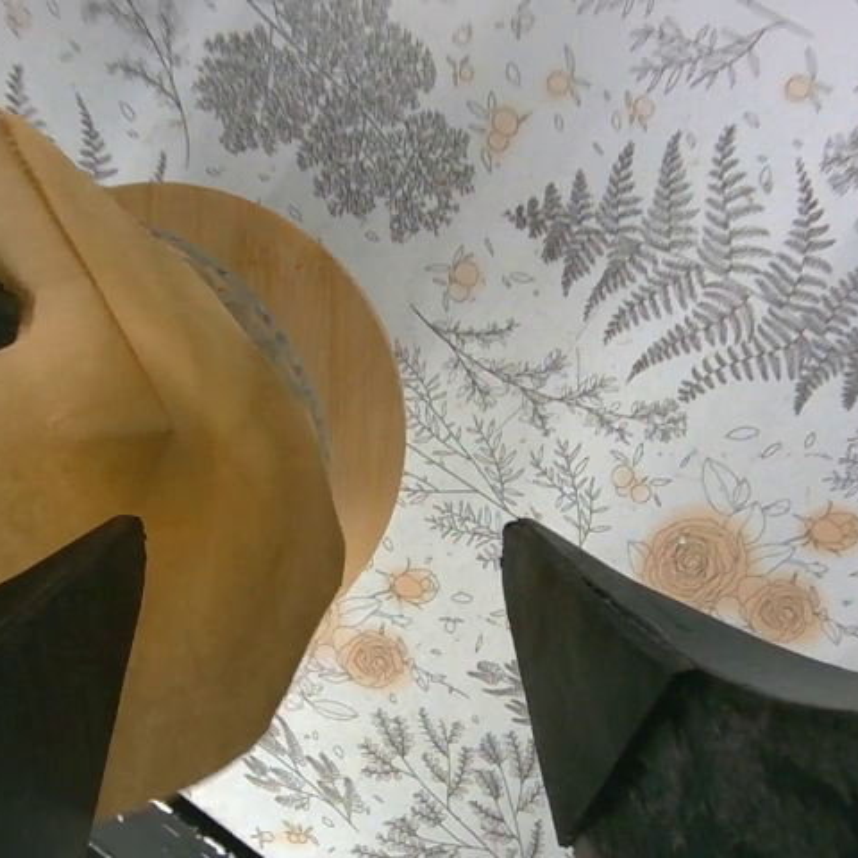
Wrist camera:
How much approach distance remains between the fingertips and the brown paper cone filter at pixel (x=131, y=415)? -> Roughly 1.6 cm.
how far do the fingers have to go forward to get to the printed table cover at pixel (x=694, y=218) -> Roughly 17.6 cm.
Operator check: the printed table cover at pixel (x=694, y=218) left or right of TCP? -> Right.
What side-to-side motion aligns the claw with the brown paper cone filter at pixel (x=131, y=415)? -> Left: 3.6 cm.
